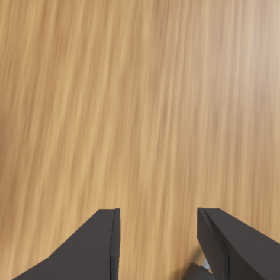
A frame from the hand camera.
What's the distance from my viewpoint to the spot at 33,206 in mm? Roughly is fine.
About 172 mm.
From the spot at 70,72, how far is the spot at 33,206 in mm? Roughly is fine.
About 71 mm.
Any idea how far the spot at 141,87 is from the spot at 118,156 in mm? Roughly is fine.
About 39 mm.
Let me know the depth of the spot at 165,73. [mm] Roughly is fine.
About 191 mm.
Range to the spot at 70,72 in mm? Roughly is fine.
About 186 mm.
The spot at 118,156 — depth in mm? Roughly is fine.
About 181 mm.
